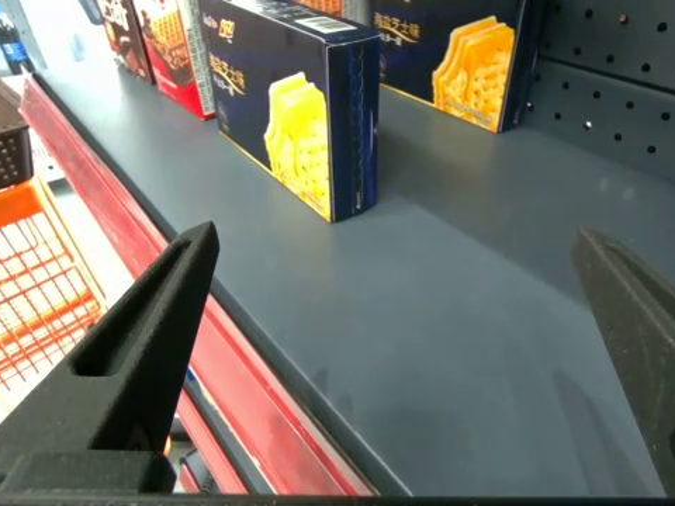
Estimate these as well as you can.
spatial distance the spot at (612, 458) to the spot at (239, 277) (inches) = 6.9
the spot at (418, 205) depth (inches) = 10.7
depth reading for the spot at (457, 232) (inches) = 9.9
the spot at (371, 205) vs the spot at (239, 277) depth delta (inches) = 1.4
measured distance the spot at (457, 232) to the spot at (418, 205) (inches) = 1.3
